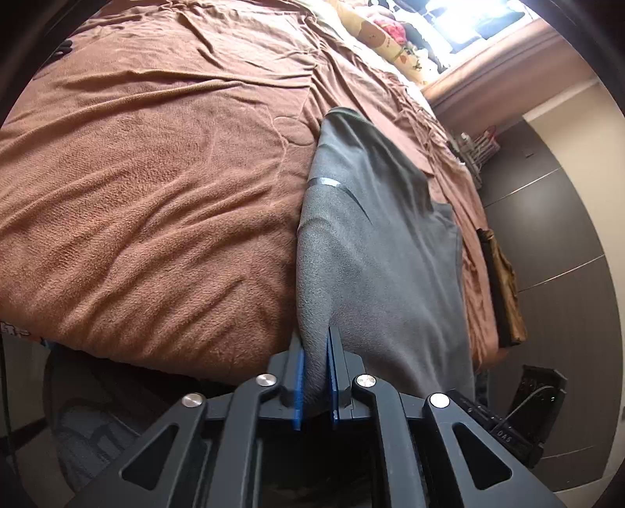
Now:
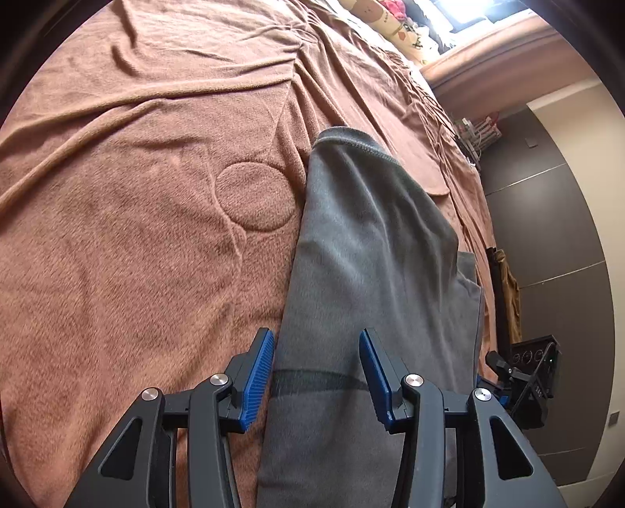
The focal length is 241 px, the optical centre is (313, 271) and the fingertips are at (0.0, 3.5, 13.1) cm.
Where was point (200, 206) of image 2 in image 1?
[266, 125]
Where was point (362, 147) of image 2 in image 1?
[352, 116]
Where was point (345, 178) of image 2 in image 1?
[342, 130]
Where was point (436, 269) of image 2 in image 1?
[409, 192]
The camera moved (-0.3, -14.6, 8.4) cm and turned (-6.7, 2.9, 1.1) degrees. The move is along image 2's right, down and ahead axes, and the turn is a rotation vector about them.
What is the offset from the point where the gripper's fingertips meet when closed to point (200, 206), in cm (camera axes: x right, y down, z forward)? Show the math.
Match in image 1: (266, 125)
Lens distortion: too large to triangulate
Depth ≈ 11.7 cm
Right of the camera ≈ -6.1 cm
Down from the camera ≈ -3.5 cm
Offset = (right, down, depth) − fingertips = (-6.1, -3.5, 11.7) − (0.0, 3.5, 13.1) = (-6.1, -7.0, -1.4) cm
Would closing now pinch that exact spot? no
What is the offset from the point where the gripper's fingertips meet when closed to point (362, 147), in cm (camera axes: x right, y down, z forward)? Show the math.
Match in image 1: (352, 116)
Lens distortion: too large to triangulate
Depth ≈ 17.1 cm
Right of the camera ≈ 3.9 cm
Down from the camera ≈ -9.9 cm
Offset = (right, down, depth) − fingertips = (3.9, -9.9, 17.1) − (0.0, 3.5, 13.1) = (3.9, -13.4, 4.0) cm
Would closing now pinch that exact spot? no
